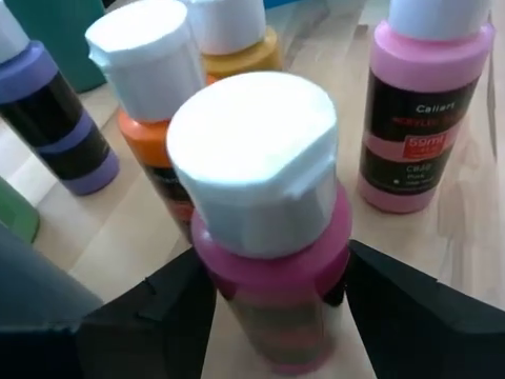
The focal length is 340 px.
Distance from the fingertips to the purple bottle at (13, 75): 12.8 centimetres.
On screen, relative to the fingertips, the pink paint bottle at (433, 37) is higher.
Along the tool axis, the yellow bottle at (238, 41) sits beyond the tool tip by 1.9 centimetres.
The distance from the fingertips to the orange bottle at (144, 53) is 6.9 centimetres.
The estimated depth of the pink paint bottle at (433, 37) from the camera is 9.2 centimetres.
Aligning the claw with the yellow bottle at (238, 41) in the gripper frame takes 1.4 centimetres left and 6.3 centimetres up.
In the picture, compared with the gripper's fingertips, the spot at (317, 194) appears higher.
